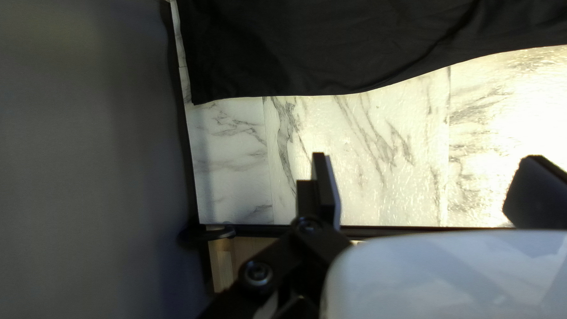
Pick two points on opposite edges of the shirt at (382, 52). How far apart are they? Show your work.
Physical span ≈ 51.4 cm
Edges: (185, 52), (502, 52)
Span in pixels = 502 - 185 = 317 px
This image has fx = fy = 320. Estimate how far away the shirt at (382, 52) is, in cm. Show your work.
Depth = focal length · physical span / span in pixels = 320 · 51.4 / 317 = 51.9 cm
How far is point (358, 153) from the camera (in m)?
0.551
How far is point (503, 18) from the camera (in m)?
0.456
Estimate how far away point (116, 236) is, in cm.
48.2
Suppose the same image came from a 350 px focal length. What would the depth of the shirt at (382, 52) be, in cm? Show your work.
Depth = focal length · physical span / span in pixels = 350 · 51.4 / 317 = 56.8 cm
